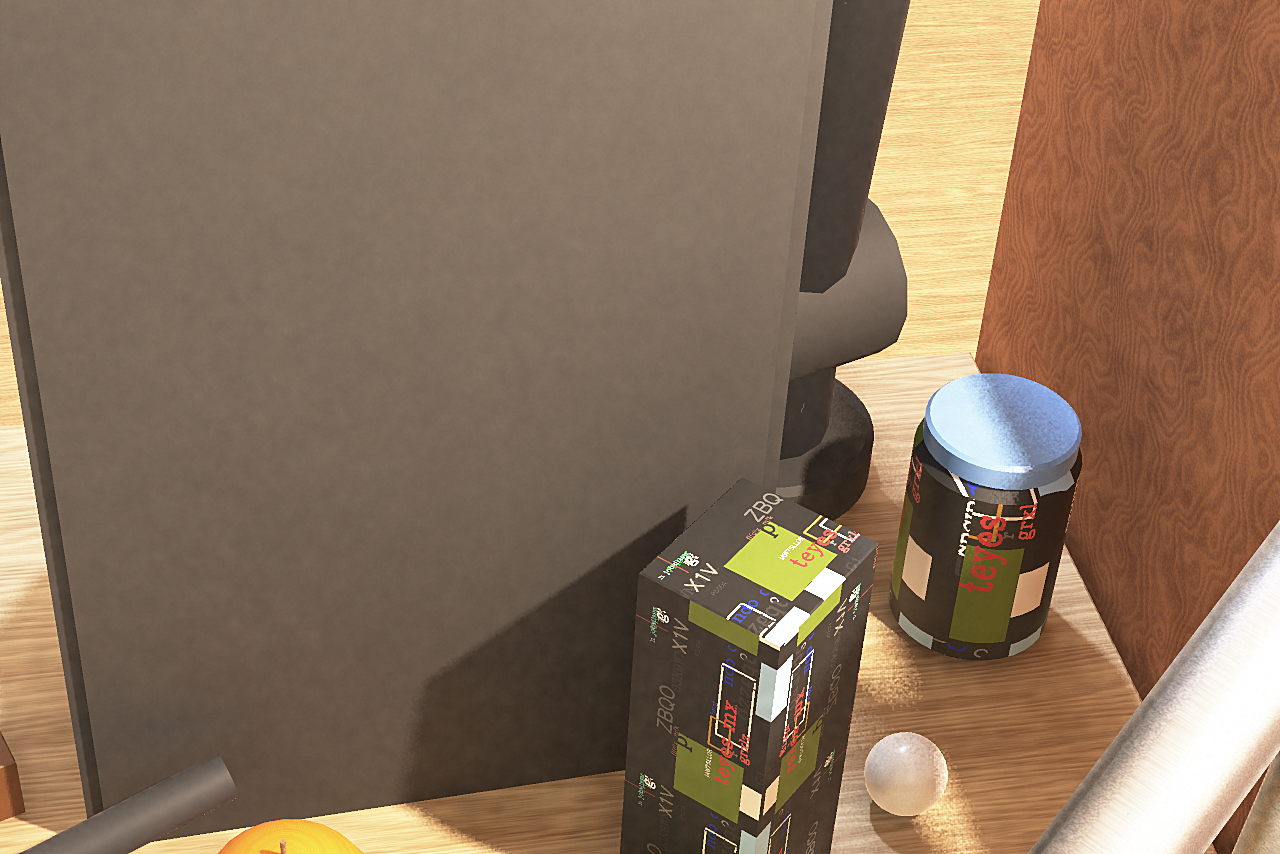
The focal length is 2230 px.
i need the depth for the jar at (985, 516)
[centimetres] 109.1 cm
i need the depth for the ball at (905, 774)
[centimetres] 105.0 cm
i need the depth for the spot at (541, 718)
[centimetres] 105.2 cm
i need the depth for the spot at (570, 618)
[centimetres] 101.5 cm
